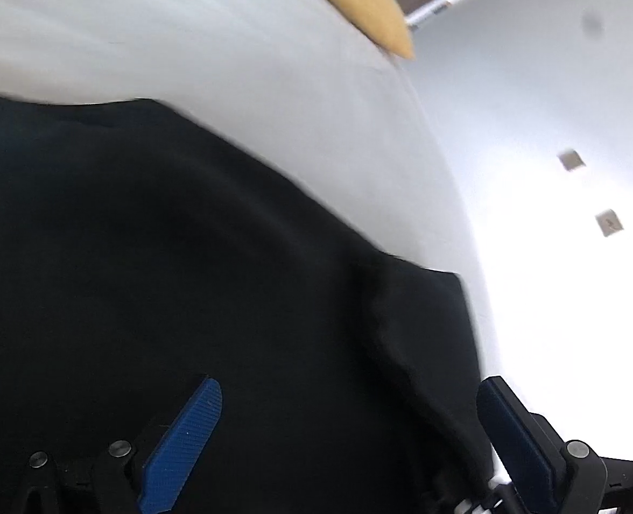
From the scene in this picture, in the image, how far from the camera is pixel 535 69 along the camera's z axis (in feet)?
5.391

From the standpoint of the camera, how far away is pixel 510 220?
56.41 inches

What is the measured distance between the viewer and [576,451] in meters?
0.052

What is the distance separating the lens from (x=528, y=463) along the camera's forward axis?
0.061 meters

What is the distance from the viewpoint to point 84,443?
8.1 centimetres

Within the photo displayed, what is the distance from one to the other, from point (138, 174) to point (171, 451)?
0.116m

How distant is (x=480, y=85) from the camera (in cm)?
195.4

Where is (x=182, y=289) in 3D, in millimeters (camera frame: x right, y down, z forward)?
(-60, 13, 139)

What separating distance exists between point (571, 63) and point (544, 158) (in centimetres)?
89.6

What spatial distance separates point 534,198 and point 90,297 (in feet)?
5.703

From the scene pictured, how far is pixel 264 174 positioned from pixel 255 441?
152mm

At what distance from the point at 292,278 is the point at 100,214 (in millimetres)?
107

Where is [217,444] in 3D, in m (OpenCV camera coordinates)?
(-0.044, 0.077, 0.120)

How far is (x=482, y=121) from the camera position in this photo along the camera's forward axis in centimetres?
181.9

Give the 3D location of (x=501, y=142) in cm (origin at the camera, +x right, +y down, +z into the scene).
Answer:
(104.8, -69.5, 164.5)

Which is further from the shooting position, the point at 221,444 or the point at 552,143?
the point at 552,143

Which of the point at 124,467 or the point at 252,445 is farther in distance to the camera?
the point at 252,445

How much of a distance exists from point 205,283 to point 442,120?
2364mm

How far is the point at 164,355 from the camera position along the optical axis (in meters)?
0.121

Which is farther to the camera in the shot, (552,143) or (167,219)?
(552,143)

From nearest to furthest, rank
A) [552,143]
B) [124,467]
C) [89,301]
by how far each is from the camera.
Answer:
[124,467] → [89,301] → [552,143]

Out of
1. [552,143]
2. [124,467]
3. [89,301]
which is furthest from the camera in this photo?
[552,143]

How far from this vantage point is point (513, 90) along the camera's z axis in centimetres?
172.1
